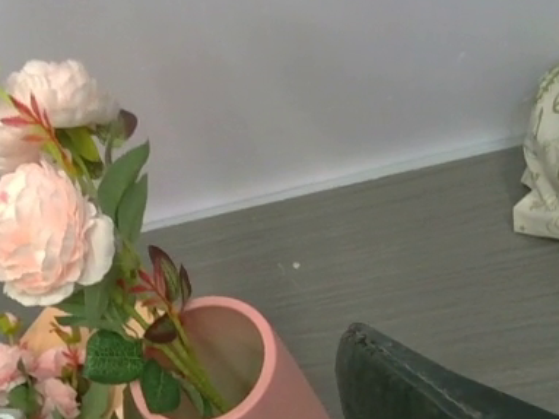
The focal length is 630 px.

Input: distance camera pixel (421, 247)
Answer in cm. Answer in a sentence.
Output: Measured from the camera, pixel (421, 247) is 71.1 centimetres away.
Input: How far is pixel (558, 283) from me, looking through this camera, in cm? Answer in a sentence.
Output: The picture puts pixel (558, 283) at a depth of 65.0 centimetres.
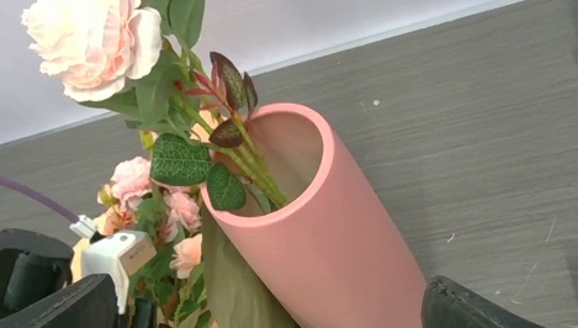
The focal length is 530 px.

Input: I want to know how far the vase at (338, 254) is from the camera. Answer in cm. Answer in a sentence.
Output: The camera is separated from the vase at (338, 254) by 33.2 centimetres.
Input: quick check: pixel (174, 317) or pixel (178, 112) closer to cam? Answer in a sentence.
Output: Comparing pixel (174, 317) with pixel (178, 112), the nearer to the camera is pixel (178, 112).
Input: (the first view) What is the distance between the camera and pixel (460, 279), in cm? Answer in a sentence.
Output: The scene depth at pixel (460, 279) is 67.5 centimetres.
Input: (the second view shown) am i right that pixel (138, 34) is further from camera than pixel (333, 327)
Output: no
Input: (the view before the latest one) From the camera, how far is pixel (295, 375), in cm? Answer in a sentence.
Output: Pixel (295, 375) has a depth from the camera of 36.5 centimetres.
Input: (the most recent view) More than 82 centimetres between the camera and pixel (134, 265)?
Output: no
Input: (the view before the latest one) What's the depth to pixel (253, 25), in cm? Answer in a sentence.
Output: Pixel (253, 25) appears at a camera distance of 66.2 centimetres.
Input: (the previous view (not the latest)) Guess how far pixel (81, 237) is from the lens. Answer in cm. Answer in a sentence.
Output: The range from the camera to pixel (81, 237) is 28.1 centimetres.
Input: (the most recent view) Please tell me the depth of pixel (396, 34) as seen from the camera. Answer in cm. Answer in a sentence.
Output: The camera is separated from pixel (396, 34) by 73.3 centimetres.
